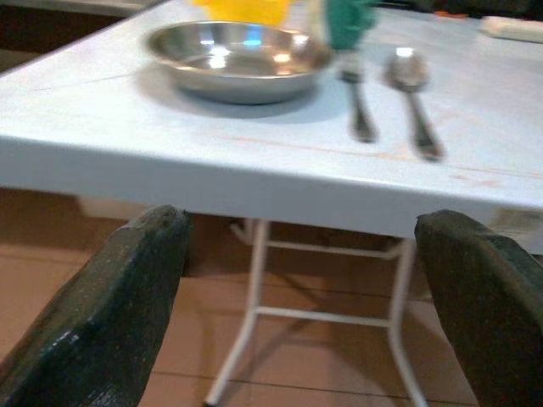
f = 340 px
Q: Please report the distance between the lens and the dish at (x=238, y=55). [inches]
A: 12.7
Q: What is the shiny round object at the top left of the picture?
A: A metal bowl
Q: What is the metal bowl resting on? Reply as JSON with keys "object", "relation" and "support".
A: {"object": "metal bowl", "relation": "on", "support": "white table"}
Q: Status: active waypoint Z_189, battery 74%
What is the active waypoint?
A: The active waypoint is Z_189.
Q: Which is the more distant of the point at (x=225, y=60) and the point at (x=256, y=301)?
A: point at (x=256, y=301)
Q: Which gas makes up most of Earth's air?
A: Nitrogen
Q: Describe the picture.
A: A gripper with two dark fingers faces a white table holding a shiny metal bowl, a spoon and other items, with pale metal table legs standing on a brown tiled floor.
